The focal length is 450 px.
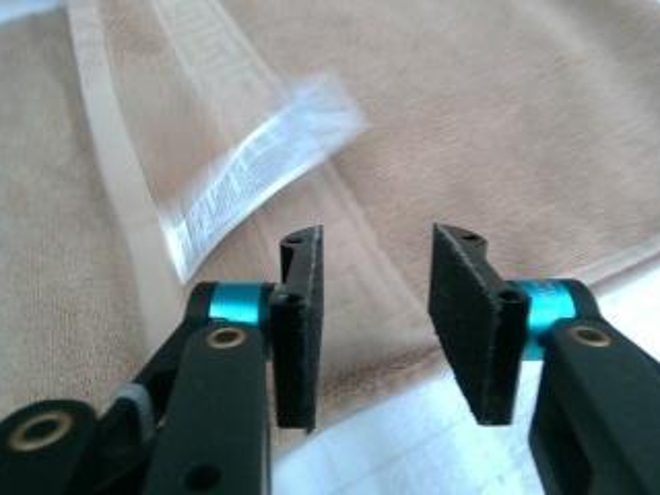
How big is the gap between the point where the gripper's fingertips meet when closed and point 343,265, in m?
0.078

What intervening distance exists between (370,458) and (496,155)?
0.150m

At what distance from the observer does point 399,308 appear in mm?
178

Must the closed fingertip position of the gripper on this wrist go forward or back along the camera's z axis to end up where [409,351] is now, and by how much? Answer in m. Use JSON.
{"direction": "forward", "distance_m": 0.056}

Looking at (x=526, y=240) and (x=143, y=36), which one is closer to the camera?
(x=526, y=240)

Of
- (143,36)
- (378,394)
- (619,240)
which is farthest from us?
(143,36)

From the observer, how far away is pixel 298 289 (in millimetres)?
81

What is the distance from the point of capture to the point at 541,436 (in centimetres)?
7.1

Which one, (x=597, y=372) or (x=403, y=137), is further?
(x=403, y=137)

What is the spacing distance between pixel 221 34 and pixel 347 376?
232 mm

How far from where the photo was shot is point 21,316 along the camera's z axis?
0.191 meters

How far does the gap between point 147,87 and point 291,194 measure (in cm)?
12.2

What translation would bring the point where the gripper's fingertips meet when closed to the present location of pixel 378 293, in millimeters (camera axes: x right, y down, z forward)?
(11, 12, 70)

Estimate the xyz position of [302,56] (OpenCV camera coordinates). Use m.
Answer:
(-0.017, -0.114, 0.268)

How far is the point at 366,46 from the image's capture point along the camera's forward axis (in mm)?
270

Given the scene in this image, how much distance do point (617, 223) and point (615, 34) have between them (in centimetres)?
14.1

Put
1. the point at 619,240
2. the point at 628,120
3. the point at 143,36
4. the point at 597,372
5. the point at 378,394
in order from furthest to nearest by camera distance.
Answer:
the point at 143,36 → the point at 628,120 → the point at 619,240 → the point at 378,394 → the point at 597,372

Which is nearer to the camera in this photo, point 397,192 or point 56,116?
point 397,192

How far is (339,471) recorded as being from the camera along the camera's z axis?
149 millimetres

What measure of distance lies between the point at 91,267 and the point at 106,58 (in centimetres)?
15.2

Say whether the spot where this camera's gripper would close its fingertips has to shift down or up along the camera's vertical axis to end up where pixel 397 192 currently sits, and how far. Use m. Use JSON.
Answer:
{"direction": "up", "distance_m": 0.032}

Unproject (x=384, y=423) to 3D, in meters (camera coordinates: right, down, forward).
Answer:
(0.019, 0.061, 0.156)

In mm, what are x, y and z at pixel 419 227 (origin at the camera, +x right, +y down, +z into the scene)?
(40, -9, 198)

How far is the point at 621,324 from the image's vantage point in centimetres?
16.8

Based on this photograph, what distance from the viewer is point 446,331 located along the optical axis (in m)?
0.101

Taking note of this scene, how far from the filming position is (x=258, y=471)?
47 mm
